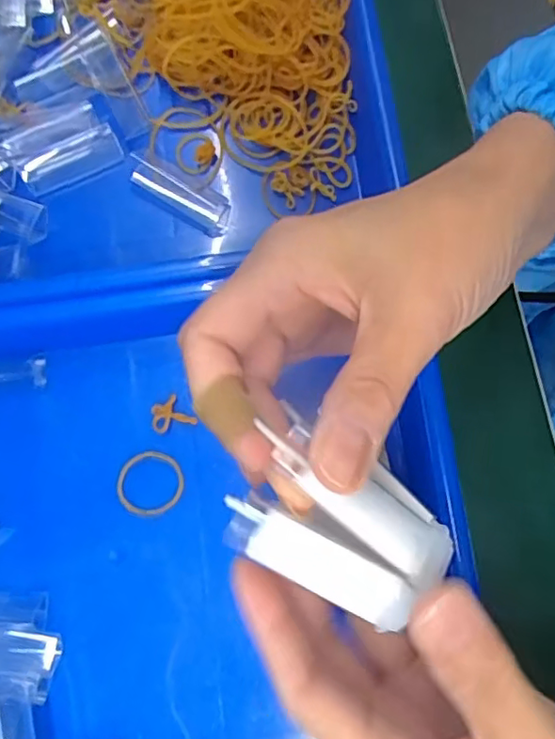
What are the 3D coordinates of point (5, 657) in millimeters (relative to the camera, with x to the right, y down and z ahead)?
(-125, 132, 265)

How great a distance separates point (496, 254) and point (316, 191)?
14.6 cm

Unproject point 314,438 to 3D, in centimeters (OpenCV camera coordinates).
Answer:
(1.1, 2.0, 16.6)

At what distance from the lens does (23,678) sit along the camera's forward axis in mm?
262

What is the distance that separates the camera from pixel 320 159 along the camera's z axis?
1.025 ft

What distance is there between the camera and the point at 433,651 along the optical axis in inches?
6.42

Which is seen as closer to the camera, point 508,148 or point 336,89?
point 508,148

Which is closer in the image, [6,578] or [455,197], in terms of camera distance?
[455,197]

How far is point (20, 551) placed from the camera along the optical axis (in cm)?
28.1

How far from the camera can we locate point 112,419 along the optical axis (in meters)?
0.294

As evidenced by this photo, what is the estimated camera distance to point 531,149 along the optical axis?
0.648 ft

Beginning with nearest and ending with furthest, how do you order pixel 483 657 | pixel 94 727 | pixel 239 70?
pixel 483 657
pixel 94 727
pixel 239 70

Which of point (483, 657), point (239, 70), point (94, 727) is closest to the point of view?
point (483, 657)

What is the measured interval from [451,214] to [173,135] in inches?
7.76

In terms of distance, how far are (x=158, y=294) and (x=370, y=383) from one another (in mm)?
144

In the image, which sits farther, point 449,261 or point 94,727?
point 94,727

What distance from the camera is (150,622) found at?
278 millimetres

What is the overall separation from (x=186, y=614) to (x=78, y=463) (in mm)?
92

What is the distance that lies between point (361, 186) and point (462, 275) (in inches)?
5.75

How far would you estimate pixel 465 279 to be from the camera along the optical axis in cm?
17.8

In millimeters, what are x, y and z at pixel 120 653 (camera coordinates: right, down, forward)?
(-74, 135, 273)

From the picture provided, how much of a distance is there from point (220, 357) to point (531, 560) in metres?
0.242

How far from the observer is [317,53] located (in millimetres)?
315
